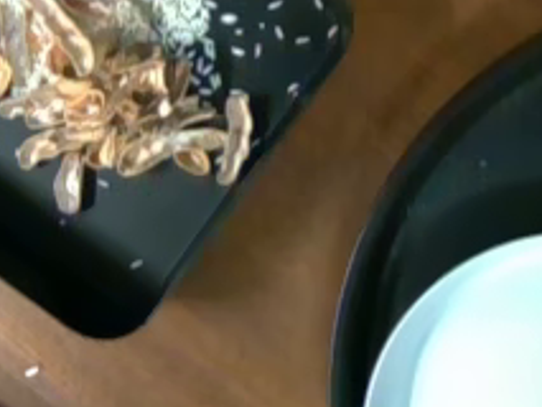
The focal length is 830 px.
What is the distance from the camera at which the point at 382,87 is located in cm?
37.9

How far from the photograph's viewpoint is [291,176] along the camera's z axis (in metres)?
0.391

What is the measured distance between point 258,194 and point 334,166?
3.8 cm

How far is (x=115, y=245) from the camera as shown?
0.409 metres

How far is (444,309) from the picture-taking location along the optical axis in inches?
14.74

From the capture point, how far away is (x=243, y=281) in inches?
15.81

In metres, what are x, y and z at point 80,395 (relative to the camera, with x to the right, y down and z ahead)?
(-0.089, 0.092, 0.423)

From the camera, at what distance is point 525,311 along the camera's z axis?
1.225 ft

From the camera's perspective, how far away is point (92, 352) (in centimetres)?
41.9

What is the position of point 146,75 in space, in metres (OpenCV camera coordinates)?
(-0.055, -0.058, 0.386)

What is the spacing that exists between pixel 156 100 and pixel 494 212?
0.163m

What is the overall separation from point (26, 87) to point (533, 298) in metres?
0.253

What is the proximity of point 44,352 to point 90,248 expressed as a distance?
5.7 centimetres

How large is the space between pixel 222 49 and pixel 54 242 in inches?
4.79

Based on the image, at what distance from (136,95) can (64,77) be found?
1.29 inches

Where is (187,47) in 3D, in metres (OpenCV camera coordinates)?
(-0.037, -0.072, 0.389)

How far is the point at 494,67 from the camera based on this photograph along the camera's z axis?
1.177 feet

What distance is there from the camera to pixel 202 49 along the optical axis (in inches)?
15.29
